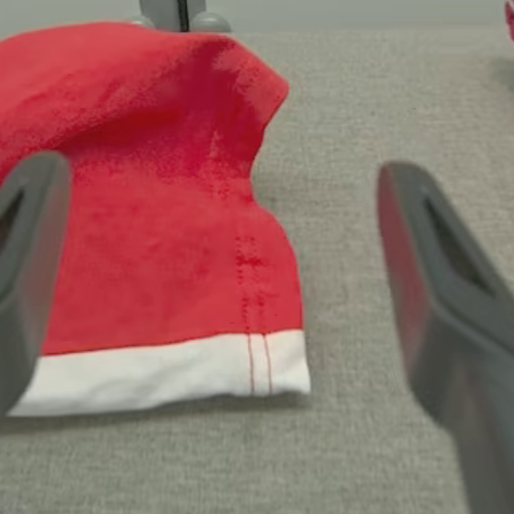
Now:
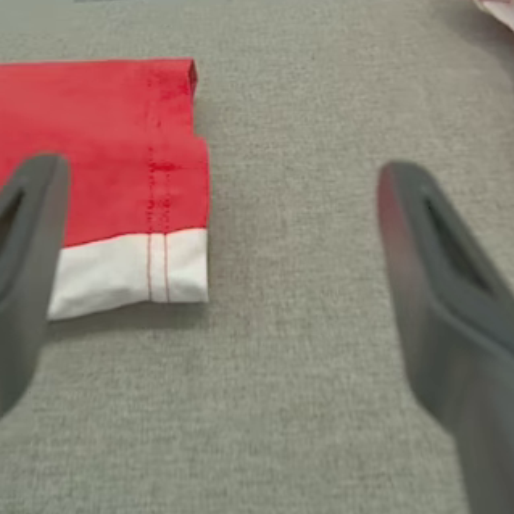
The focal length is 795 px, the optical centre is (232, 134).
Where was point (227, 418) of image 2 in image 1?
[287, 493]
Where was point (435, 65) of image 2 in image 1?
[498, 131]
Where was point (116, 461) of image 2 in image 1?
out of view
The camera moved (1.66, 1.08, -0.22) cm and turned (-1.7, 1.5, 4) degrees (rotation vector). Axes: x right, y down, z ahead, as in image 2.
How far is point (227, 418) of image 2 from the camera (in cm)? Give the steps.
Match in image 1: (287, 493)
Lens distortion: small
With the camera's turn undone = (287, 493) rotated by (1.7, -1.5, -4) degrees = (289, 460)
Parallax in x = 289 - 227 = 62 px
Pixels from centre = 289 - 232 = 57 px
Depth = (focal length * move right - pixels from centre * move ahead) / parallax = (795 * 1.66 - 57 * (-0.22)) / 62 = (1319.7 - (-12.54)) / 62 = 1332.24 / 62 = 21.5 cm
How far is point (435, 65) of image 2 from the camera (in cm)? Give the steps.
Match in image 1: (498, 131)
Lens distortion: small
With the camera's turn undone = (498, 131) rotated by (1.7, -1.5, -4) degrees = (474, 90)
Parallax in x = 474 - 435 = 39 px
Pixels from centre = 474 - 232 = 242 px
Depth = (focal length * move right - pixels from centre * move ahead) / parallax = (795 * 1.66 - 242 * (-0.22)) / 39 = (1319.7 - (-53.24)) / 39 = 1372.94 / 39 = 35.2 cm
